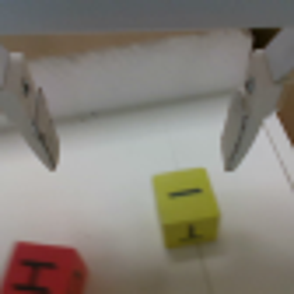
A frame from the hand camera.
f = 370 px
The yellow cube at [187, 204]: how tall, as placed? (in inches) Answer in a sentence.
The yellow cube at [187, 204] rises 1.4 inches from the table.
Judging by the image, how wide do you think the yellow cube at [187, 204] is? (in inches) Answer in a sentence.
The width of the yellow cube at [187, 204] is 1.2 inches.
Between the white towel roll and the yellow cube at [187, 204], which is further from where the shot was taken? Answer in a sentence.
Given the yellow cube at [187, 204] and the white towel roll, the farther one from the lens is the white towel roll.
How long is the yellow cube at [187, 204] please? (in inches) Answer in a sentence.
The maximum extent of the yellow cube at [187, 204] is roughly 1.7 inches.
